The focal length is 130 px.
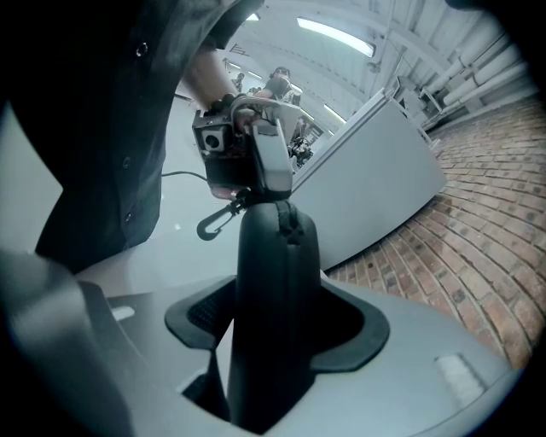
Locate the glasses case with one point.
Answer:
(275, 257)

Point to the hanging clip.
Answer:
(217, 224)

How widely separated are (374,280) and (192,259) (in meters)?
0.688

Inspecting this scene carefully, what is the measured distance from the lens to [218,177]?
5.68 inches

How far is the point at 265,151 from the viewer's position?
0.097 m

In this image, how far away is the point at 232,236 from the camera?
35.0 centimetres

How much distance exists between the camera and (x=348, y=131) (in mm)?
481

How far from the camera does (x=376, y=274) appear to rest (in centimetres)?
47.5

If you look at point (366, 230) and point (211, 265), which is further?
point (366, 230)

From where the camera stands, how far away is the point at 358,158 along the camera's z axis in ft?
1.662

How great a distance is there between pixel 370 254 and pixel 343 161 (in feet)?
1.739

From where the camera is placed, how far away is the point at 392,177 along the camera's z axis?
46.3 cm

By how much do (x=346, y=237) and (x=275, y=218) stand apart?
0.673m

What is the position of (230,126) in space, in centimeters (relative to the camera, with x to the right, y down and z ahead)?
(-5.5, -10.7, 13.4)

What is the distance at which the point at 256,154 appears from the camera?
0.322 feet

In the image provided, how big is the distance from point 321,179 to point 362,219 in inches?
11.42

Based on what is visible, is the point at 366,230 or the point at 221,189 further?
the point at 366,230

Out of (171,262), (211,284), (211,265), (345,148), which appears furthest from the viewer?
(345,148)

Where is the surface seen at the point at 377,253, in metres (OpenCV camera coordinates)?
(0.548, 0.213, 0.576)
